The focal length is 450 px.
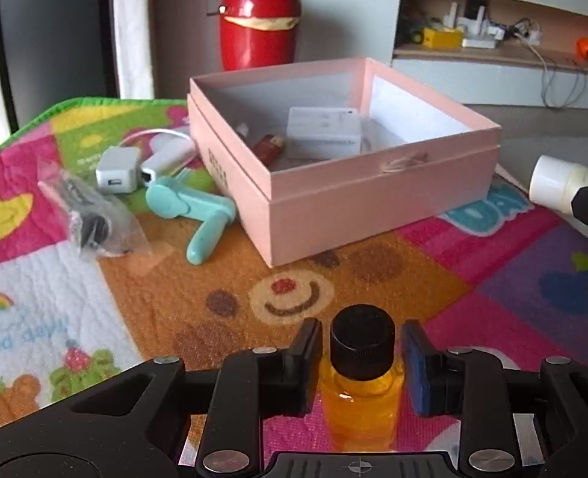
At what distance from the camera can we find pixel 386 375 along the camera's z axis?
0.426 feet

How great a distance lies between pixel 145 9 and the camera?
42.54 inches

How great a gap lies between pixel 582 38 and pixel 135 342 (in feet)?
9.556

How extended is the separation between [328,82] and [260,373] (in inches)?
16.01

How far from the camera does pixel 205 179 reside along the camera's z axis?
1.242ft

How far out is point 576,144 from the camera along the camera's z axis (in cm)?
74.8

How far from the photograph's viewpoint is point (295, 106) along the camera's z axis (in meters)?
0.450

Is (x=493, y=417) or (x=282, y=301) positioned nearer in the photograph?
(x=493, y=417)

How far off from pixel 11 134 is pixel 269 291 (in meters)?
1.306

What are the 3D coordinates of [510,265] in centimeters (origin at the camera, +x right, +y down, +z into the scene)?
(15.3, 2.0, 29.3)

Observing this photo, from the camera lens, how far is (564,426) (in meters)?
0.066

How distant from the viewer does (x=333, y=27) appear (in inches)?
64.75

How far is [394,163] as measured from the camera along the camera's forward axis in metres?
0.285

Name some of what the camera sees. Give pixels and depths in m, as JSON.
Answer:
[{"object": "teal handheld fan", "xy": [198, 210], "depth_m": 0.322}, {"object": "open pink box", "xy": [357, 180], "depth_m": 0.282}, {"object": "white charger", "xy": [120, 177], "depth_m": 0.350}, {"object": "red bin", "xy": [255, 26], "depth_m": 1.185}, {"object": "small amber bottle", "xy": [360, 397], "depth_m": 0.128}, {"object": "play mat", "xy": [26, 282], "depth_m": 0.274}]

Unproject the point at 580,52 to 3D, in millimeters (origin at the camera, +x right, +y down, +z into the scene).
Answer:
(1704, -1134, 2148)

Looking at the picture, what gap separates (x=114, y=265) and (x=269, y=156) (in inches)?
6.68

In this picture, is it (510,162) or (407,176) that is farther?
(510,162)

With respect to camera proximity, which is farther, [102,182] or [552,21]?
[552,21]
